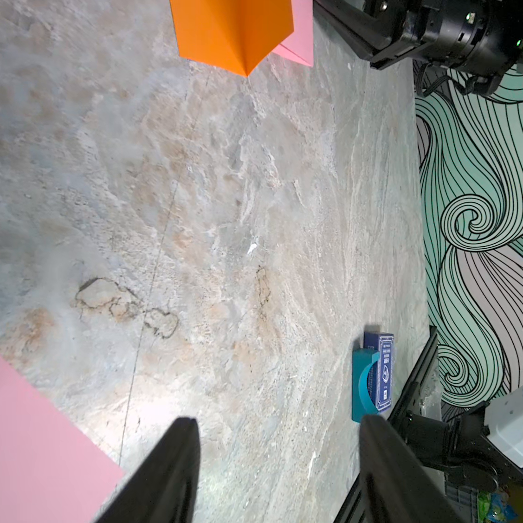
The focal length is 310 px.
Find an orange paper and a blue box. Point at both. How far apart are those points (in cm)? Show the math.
Orange paper: at (233, 20), depth ≈ 22.0 cm
Blue box: at (378, 340), depth ≈ 38.9 cm
Gap across the image ≈ 30.0 cm
Depth gap = 38.9 - 22.0 = 16.9 cm
Total distance = √(gap across the image² + depth gap²) = √(30.0² + 16.9²) = 34.4 cm
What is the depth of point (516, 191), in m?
0.609
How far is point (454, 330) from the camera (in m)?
0.731
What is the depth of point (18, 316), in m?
0.126
